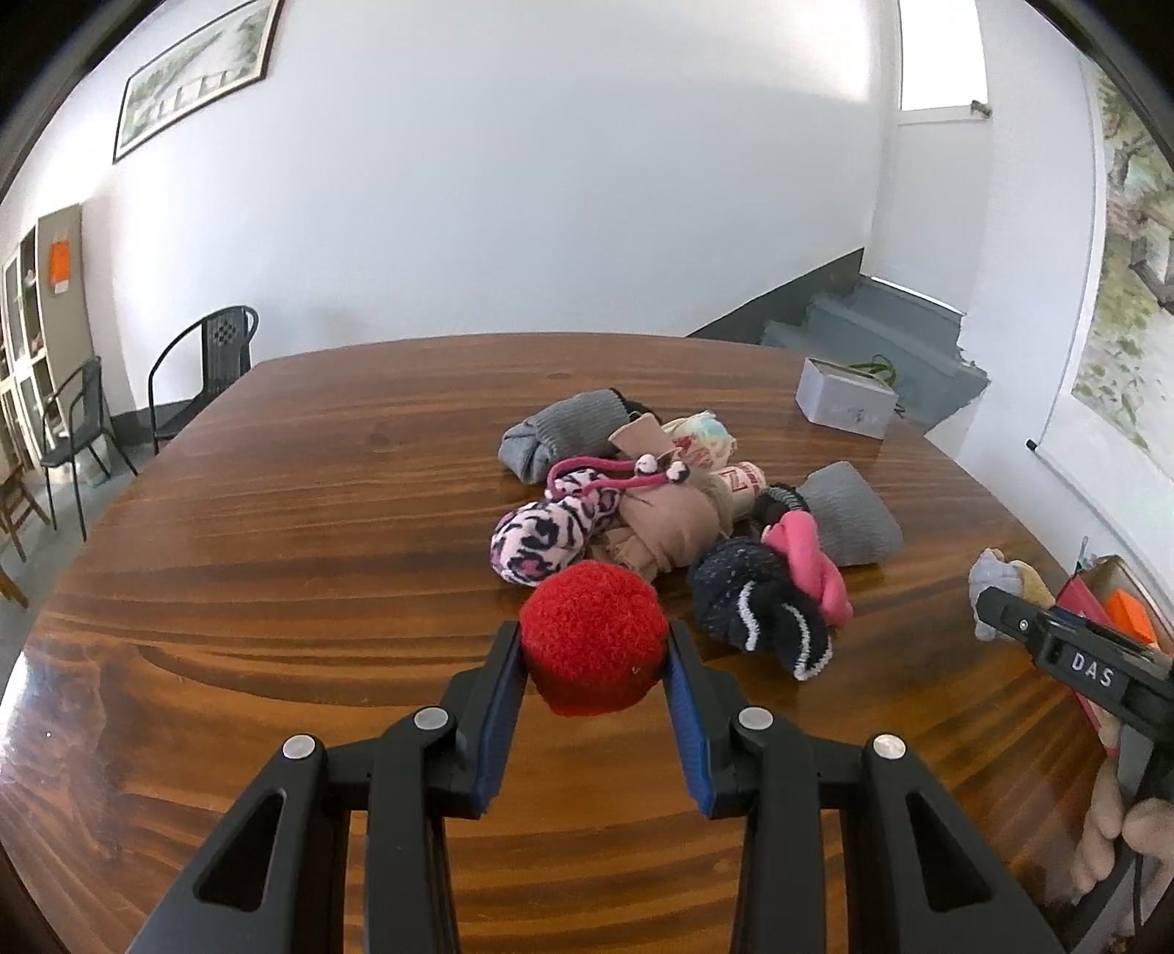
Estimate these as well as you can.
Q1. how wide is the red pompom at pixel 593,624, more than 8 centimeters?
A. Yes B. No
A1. B

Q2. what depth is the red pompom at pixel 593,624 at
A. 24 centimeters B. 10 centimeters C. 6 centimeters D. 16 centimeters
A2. B

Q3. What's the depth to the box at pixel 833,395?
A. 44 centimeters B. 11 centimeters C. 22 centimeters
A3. A

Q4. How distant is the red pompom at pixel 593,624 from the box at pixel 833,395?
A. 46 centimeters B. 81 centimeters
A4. A

